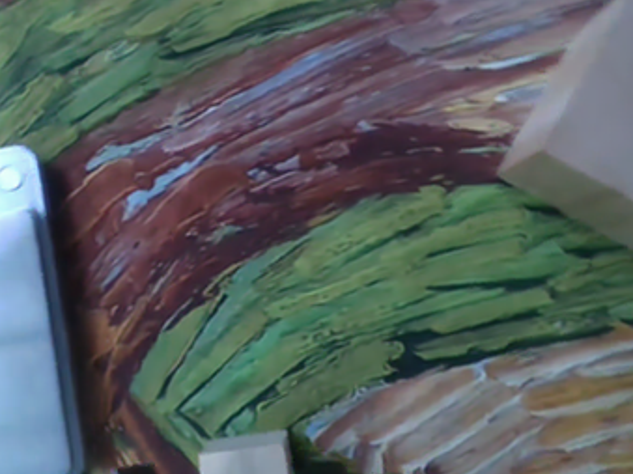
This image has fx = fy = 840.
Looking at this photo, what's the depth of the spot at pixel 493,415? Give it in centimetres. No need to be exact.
31 cm

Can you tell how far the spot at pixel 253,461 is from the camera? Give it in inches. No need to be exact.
11 in

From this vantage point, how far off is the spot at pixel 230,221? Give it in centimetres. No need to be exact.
32 cm

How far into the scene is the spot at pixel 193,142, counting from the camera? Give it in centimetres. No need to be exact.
32 cm

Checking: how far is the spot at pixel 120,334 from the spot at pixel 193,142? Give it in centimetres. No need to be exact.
8 cm

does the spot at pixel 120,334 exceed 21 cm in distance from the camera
yes

